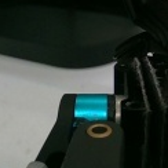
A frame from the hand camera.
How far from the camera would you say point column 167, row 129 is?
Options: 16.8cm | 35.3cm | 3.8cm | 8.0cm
8.0cm
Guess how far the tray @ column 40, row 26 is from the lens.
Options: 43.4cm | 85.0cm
43.4cm
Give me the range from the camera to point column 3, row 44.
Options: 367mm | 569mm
367mm
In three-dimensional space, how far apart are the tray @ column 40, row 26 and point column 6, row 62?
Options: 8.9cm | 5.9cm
8.9cm
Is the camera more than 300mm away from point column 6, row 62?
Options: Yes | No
Yes
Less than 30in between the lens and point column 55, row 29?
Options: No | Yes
Yes
